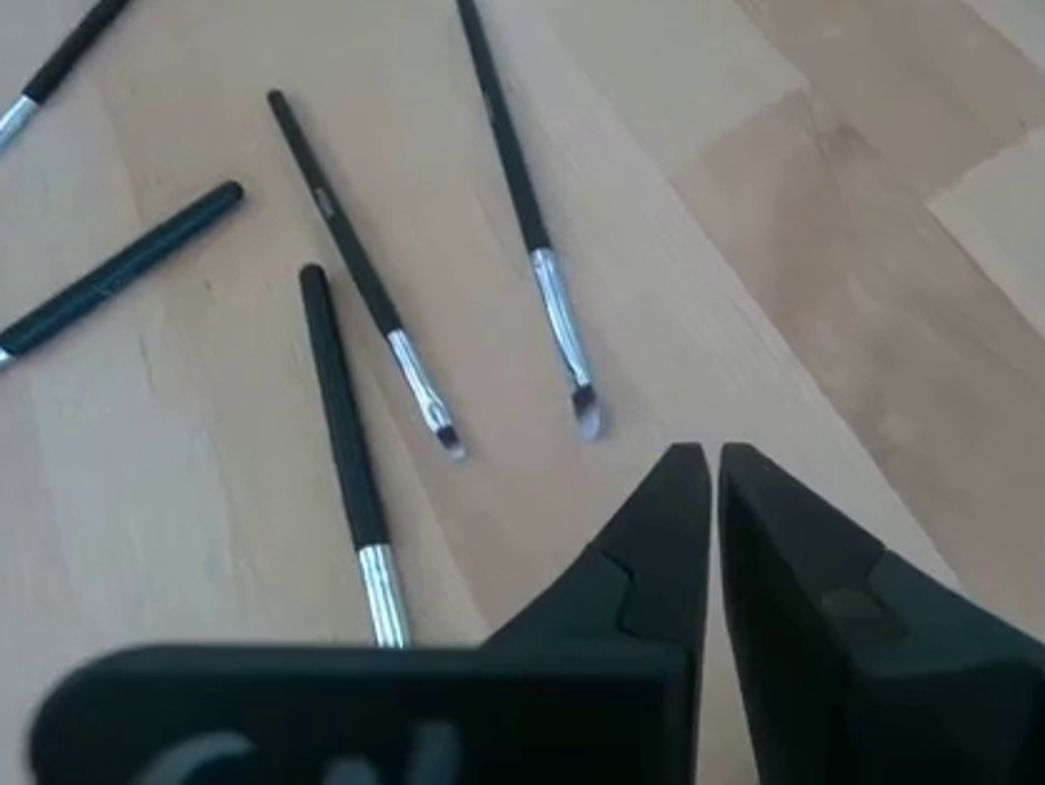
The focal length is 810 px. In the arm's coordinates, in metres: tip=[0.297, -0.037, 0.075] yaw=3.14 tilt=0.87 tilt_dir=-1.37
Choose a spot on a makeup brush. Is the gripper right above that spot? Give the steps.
Makeup brush: pixel (33, 331)
Going straight down, the gripper lands at: (776, 602)
Offset right in the image ≈ -0.209 m
Offset up in the image ≈ 0.083 m
Image right, in the arm's axes = (cos(yaw), sin(yaw)) = (cos(3.14), sin(3.14)) = (-1.000, 0.002)
Image up, in the arm's axes = (-sin(yaw), cos(yaw)) = (-0.002, -1.000)
Move = offset right × image right + offset up × image up = -0.209 × (-1.000, 0.002) + 0.083 × (-0.002, -1.000) = (0.209, -0.083) m
Goal = tip + move = (0.297, -0.037) + (0.209, -0.083) = (0.506, -0.120) m
Distance to move = √(0.209² + (-0.083)²) = 0.225 m
Lined up (within 0.02 m)? 0.225 ≥ 0.02, so no
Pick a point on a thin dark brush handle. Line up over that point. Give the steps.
Thin dark brush handle: pixel (183, 228)
Going straight down, the gripper lands at: (776, 602)
Offset right in the image ≈ -0.165 m
Offset up in the image ≈ 0.112 m
Image right, in the arm's axes = (cos(yaw), sin(yaw)) = (cos(3.14), sin(3.14)) = (-1.000, 0.002)
Image up, in the arm's axes = (-sin(yaw), cos(yaw)) = (-0.002, -1.000)
Move = offset right × image right + offset up × image up = -0.165 × (-1.000, 0.002) + 0.112 × (-0.002, -1.000) = (0.165, -0.112) m
Goal = tip + move = (0.297, -0.037) + (0.165, -0.112) = (0.462, -0.149) m
Distance to move = √(0.165² + (-0.112)²) = 0.199 m
Lined up already (within 0.02 m)? 0.199 ≥ 0.02, so no
